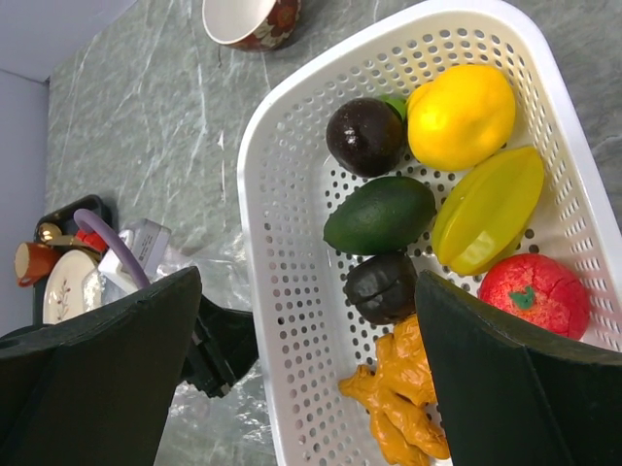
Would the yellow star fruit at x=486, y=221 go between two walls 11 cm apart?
yep

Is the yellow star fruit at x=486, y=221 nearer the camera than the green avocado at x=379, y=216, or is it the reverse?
the yellow star fruit

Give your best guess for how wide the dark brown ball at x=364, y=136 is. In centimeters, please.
6.0 cm

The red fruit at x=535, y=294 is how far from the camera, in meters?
0.218 m

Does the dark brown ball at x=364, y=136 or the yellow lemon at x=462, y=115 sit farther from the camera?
the dark brown ball

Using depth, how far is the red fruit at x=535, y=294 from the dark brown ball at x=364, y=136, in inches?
6.3 in

